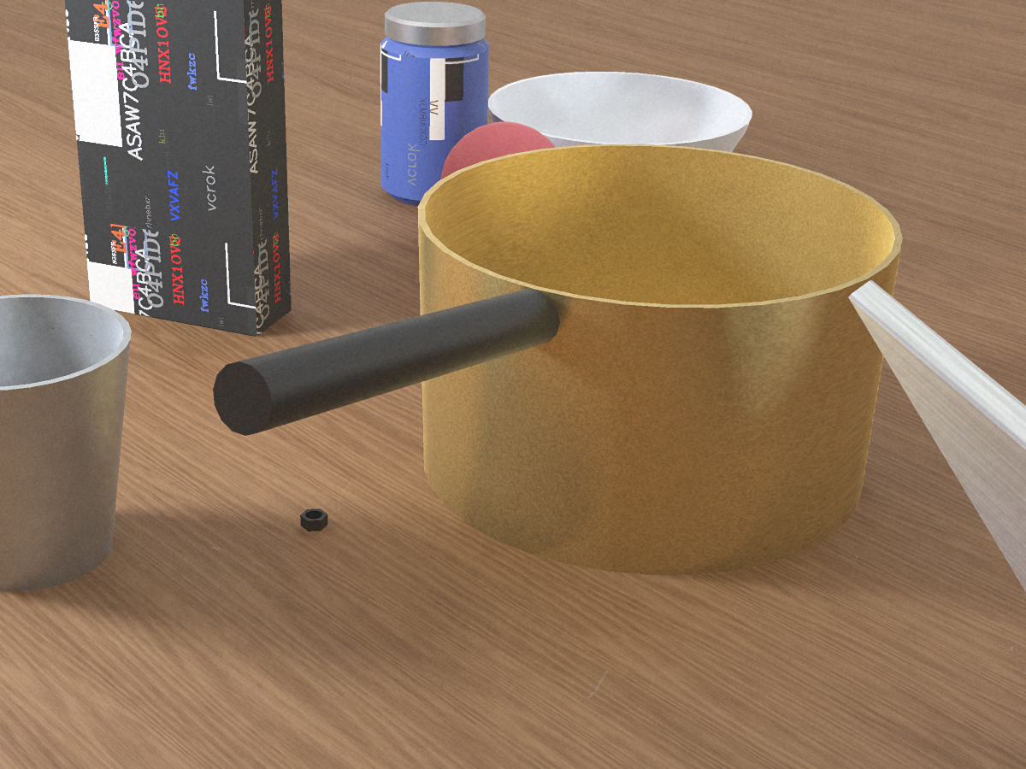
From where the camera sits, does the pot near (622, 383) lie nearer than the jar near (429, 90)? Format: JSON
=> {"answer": true}
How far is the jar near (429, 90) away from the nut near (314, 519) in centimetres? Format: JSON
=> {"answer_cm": 40.1}
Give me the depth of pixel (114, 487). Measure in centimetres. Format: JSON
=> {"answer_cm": 65.5}
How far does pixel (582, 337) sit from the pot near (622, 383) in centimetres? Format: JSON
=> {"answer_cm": 2.3}
